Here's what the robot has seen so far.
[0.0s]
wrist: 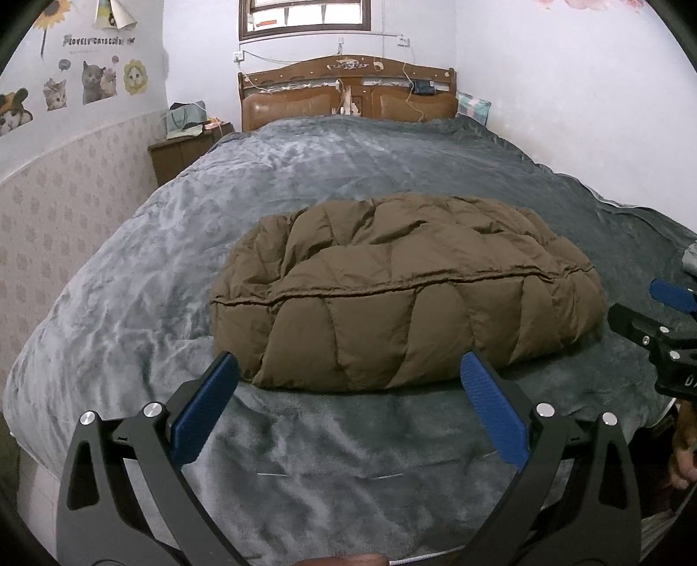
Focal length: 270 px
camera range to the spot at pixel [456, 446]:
19.3 centimetres
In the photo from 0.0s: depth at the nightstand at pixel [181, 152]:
154.1 centimetres
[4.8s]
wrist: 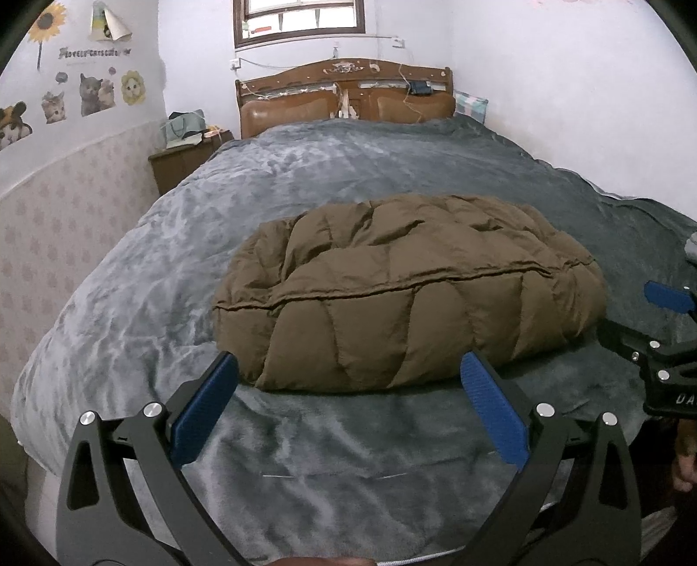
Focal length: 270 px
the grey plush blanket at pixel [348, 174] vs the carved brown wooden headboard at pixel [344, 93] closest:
The grey plush blanket
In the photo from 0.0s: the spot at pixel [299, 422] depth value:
21.6 centimetres
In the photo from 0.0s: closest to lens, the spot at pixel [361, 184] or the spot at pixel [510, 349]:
The spot at pixel [510, 349]
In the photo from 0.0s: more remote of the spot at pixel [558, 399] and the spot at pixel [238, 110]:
The spot at pixel [238, 110]
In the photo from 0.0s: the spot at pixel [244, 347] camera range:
21.5 centimetres
